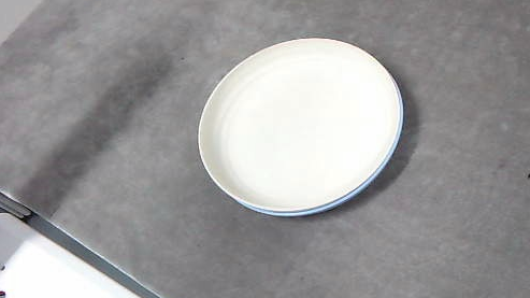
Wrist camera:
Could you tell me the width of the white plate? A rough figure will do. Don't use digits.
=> Twenty centimetres.
